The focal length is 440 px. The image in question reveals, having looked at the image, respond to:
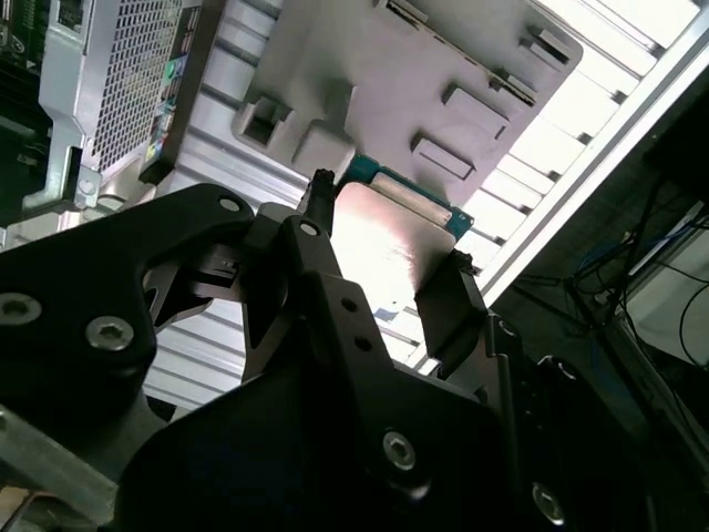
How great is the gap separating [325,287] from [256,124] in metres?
0.307

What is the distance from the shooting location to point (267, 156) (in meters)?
0.392

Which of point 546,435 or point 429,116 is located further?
point 429,116

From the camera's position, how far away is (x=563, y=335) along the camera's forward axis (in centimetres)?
156.3

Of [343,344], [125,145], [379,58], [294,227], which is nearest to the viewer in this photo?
[343,344]

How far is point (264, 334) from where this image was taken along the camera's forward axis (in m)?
0.103

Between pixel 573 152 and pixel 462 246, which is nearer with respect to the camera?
pixel 573 152

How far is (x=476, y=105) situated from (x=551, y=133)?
0.260 ft

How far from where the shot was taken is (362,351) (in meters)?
0.076

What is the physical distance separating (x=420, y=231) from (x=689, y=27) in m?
0.346

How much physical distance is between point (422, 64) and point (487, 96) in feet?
0.197

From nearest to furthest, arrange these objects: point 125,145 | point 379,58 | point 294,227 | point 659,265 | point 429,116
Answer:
1. point 294,227
2. point 125,145
3. point 379,58
4. point 429,116
5. point 659,265

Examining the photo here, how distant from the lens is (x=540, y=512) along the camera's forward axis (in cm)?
6.4

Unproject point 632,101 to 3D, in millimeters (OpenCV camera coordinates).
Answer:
(232, -135, 361)

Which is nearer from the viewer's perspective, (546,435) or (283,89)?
(546,435)

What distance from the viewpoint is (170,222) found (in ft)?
0.296

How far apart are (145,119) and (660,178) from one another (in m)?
1.398

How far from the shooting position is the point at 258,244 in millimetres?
104

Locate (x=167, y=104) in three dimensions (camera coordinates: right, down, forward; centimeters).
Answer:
(-14.5, -12.5, 34.2)

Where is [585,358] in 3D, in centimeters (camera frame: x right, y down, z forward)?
(86.7, 35.3, 162.7)

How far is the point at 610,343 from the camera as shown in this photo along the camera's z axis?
1.099m

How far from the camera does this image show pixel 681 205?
4.167ft

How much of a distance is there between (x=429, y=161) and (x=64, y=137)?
264mm
